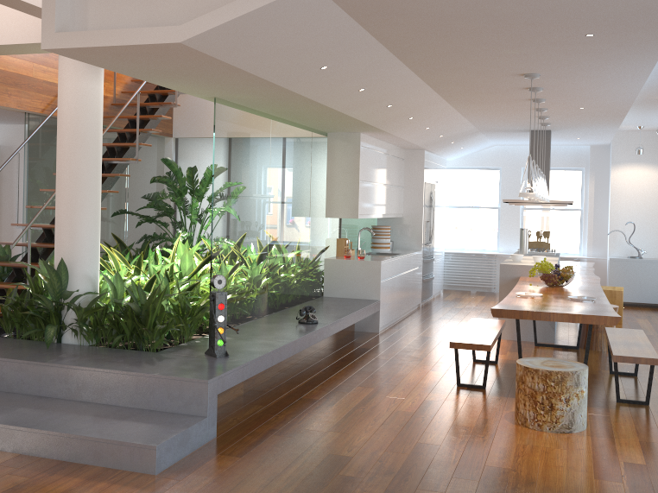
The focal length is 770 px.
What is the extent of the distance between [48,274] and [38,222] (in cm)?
249

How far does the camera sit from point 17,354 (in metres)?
5.15

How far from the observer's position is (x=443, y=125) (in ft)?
30.6

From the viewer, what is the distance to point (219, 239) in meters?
6.21

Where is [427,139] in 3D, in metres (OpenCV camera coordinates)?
(1.30, -1.41, 10.05)

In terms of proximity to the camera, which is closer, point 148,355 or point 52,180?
point 148,355

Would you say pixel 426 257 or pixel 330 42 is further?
pixel 426 257

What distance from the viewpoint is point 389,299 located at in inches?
361

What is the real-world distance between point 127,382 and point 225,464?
918mm

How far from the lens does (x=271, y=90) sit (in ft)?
18.4

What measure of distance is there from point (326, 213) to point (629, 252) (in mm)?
5807

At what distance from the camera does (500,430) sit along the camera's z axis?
5038 millimetres

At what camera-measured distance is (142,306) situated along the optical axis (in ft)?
18.2

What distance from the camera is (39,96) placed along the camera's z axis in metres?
7.46

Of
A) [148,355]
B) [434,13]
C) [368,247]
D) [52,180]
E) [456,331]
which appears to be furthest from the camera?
[368,247]

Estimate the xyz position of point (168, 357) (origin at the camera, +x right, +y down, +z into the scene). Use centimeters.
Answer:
(-108, 75, 519)

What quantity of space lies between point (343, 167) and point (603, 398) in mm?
3971

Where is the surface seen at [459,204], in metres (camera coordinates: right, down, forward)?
(2.31, -0.75, 13.59)

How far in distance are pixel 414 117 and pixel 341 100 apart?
6.57ft

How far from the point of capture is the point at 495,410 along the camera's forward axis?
5.53 m

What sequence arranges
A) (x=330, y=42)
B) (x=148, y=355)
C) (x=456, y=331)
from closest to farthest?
1. (x=330, y=42)
2. (x=148, y=355)
3. (x=456, y=331)

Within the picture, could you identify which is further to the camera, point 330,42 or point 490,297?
point 490,297

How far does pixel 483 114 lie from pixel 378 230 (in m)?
2.32
